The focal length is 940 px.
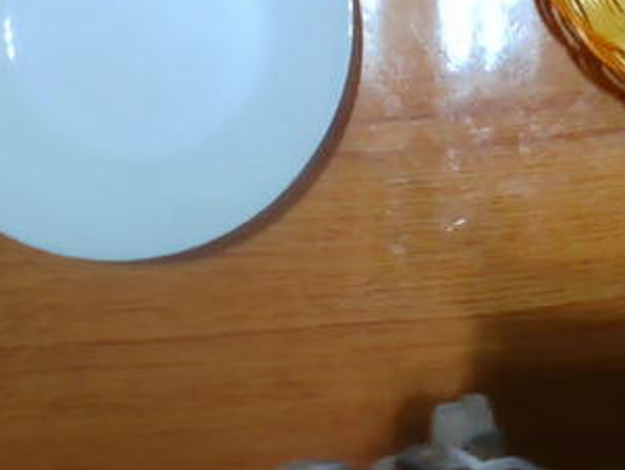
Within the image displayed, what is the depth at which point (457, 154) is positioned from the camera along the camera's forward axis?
1.379ft

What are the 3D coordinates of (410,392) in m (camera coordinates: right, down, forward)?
(0.045, 0.073, 0.435)

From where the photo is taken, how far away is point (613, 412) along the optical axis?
0.42m

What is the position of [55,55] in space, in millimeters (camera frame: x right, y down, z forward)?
(-114, -81, 441)

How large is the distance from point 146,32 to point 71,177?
0.239ft

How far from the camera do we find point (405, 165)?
0.42m

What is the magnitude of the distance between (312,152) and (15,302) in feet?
0.54

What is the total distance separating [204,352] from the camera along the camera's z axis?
450 mm

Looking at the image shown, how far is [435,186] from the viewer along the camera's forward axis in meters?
0.42

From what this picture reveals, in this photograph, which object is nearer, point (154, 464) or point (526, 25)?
point (526, 25)

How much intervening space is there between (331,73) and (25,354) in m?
0.20

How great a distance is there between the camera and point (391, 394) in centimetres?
43.6

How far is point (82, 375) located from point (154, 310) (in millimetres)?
46

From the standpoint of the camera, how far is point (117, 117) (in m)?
0.44

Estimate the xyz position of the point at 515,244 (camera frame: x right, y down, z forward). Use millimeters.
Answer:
(92, 4, 420)

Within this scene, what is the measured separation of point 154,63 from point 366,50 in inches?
3.76

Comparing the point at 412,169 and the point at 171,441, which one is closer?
the point at 412,169

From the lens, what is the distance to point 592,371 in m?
0.42

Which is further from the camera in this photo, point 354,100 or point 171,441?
point 171,441

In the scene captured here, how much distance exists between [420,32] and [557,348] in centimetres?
15.7

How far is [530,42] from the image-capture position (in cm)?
41.0
